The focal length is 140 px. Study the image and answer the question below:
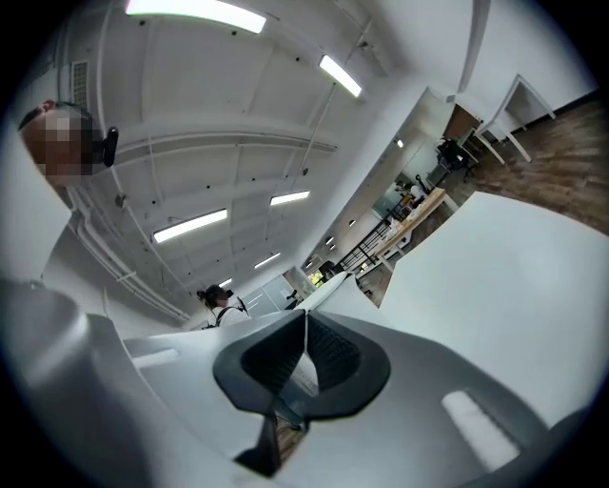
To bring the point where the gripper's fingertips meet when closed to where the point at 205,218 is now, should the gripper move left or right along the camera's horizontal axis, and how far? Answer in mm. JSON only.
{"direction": "left", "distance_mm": 1544}

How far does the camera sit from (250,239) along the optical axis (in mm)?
4739

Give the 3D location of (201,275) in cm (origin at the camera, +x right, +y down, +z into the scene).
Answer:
(-359.1, 117.1, 415.3)

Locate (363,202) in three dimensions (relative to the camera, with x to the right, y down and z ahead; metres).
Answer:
(2.213, -1.518, 5.314)

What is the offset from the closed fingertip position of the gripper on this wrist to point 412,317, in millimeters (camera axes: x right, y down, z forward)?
(272, 140, 183)

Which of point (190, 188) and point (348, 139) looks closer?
point (190, 188)

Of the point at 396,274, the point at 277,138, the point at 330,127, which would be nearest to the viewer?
the point at 396,274

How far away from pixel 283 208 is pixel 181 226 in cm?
326.0

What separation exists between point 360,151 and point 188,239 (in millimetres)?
4811

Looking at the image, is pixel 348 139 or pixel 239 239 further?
pixel 239 239

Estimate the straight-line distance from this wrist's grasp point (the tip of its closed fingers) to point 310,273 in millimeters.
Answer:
5802

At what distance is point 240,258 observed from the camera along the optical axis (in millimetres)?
5215

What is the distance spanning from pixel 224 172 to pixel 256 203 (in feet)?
4.480

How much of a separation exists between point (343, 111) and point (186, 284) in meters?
6.742

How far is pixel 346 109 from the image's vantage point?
103.70 inches

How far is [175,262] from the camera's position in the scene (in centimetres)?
291.8

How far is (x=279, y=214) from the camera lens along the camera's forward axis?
4.796 metres

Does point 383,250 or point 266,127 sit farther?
point 266,127

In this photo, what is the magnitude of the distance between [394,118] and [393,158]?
300.9 centimetres

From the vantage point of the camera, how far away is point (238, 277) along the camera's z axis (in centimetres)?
543.9

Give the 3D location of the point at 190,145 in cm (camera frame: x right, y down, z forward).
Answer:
(-156.7, -128.9, 139.9)

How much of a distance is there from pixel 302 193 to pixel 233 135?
189.6 cm

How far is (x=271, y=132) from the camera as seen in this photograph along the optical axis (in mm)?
2164

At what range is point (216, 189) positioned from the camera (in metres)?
2.461

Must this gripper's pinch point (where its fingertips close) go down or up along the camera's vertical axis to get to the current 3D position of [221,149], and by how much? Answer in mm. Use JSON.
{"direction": "up", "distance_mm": 1563}

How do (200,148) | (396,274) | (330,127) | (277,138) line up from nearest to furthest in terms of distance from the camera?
(396,274) → (200,148) → (277,138) → (330,127)

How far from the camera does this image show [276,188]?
3.686m
